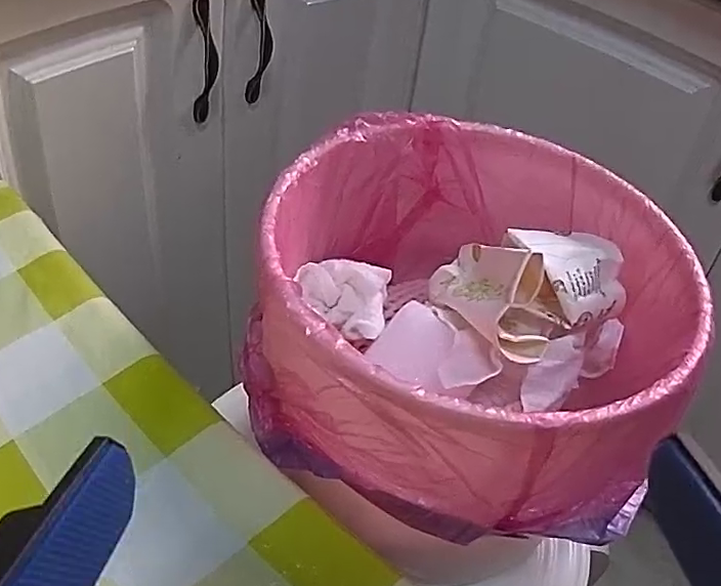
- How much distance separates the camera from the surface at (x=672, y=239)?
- Roughly 329 mm from the viewpoint.
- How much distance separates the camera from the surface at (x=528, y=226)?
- Roughly 417 mm from the viewpoint.
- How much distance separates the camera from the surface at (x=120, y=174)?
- Roughly 541 mm from the viewpoint.
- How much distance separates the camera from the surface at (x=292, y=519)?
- Roughly 265 mm from the viewpoint.
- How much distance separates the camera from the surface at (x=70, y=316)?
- Roughly 334 mm from the viewpoint.
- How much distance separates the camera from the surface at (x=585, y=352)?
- Roughly 362 mm from the viewpoint.
